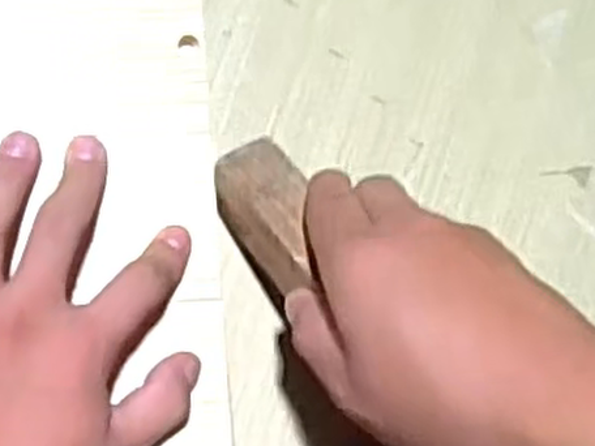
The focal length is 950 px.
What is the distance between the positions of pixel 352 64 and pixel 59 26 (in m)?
0.15

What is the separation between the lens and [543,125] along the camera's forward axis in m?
0.53

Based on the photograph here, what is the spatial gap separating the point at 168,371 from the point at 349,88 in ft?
0.58

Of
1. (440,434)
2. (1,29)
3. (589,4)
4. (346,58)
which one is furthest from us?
(589,4)

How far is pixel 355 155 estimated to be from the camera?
49.1 centimetres

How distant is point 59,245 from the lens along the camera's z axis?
15.27 inches

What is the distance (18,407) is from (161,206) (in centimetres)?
13.3

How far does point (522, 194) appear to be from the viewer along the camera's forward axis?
0.52m

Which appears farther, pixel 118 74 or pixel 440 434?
pixel 118 74

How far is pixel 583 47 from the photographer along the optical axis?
1.795 feet

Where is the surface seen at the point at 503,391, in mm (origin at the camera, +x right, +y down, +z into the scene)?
(64, 54, 318)

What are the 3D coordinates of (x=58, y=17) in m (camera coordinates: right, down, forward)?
(-0.113, -0.097, 0.441)

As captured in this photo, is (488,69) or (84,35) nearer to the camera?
(84,35)

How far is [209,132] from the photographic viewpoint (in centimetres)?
46.0

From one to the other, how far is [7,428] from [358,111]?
0.24 meters

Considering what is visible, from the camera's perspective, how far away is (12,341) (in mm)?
365

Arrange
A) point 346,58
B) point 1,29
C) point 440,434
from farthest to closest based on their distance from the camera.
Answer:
1. point 346,58
2. point 1,29
3. point 440,434

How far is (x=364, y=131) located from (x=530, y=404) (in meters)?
0.21

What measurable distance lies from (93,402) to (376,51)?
0.24 m

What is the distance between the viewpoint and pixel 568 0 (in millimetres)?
546

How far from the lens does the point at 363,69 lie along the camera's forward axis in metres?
0.50

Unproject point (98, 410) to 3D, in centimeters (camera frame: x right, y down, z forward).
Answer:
(-8.0, 7.6, 37.5)

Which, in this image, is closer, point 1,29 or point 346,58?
point 1,29
